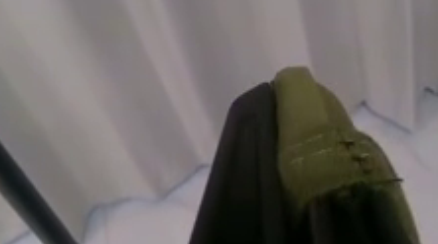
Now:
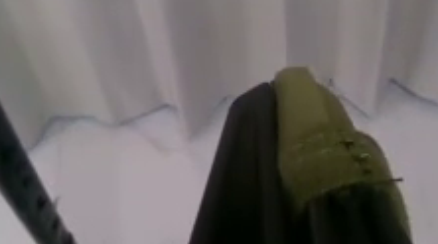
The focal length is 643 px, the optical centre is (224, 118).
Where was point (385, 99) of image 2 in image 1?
[424, 110]
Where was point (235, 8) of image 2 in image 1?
[258, 60]
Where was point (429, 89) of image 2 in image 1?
out of view
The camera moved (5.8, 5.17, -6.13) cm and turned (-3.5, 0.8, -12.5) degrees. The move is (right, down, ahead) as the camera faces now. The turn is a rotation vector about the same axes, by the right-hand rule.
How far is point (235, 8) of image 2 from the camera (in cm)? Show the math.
Match in image 1: (258, 60)
Lens distortion: small
With the camera's turn undone = (258, 60) rotated by (3.5, -0.8, 12.5) degrees = (265, 28)
Disparity in x = 265 − 235 = 30 px
Pixels from centre = 265 − 224 = 41 px
Depth = (focal length × move right − pixels from centre × move ahead) ÷ disparity = (643 × 5.8 − 41 × (-6.13)) ÷ 30 = (3729.4 − (-251.33)) ÷ 30 = 3980.73 ÷ 30 = 132.7 cm
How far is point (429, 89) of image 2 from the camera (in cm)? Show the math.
Match in image 1: out of view, so can't triangulate
Estimated depth ≈ 151.3 cm
